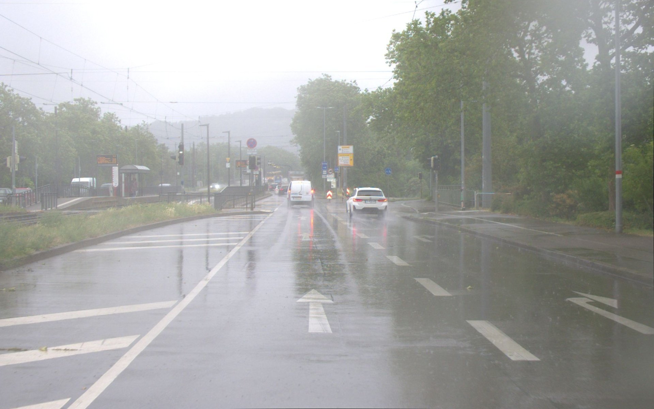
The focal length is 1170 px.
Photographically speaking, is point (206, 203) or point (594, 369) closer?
point (594, 369)

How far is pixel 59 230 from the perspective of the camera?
27.9 meters

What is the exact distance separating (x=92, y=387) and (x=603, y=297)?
30.6 ft

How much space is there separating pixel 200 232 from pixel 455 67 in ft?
51.6

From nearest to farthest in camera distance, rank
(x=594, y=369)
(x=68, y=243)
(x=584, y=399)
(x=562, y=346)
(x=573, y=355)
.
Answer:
(x=584, y=399) < (x=594, y=369) < (x=573, y=355) < (x=562, y=346) < (x=68, y=243)

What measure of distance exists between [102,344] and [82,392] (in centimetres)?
255

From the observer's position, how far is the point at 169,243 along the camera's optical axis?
27.6m

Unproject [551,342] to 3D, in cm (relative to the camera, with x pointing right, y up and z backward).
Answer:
(226, -140, -1162)

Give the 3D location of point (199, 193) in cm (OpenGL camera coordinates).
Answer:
(-642, 36, -5957)

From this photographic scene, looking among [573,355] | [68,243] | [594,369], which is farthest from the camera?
[68,243]

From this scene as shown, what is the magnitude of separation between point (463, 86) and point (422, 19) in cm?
307

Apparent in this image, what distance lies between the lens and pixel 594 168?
45360mm

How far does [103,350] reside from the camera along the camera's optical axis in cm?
1061

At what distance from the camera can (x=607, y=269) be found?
21773 millimetres

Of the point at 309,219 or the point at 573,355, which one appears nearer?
the point at 573,355

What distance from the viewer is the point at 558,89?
48.3 meters

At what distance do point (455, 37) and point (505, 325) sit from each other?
112 ft

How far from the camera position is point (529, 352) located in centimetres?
1095

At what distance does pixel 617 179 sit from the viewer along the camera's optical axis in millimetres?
38841

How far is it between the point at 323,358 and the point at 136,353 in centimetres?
165

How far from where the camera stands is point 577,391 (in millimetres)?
8777

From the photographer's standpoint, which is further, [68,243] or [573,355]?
[68,243]

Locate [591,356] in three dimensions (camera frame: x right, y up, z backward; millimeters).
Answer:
(2406, -1395, -10550)
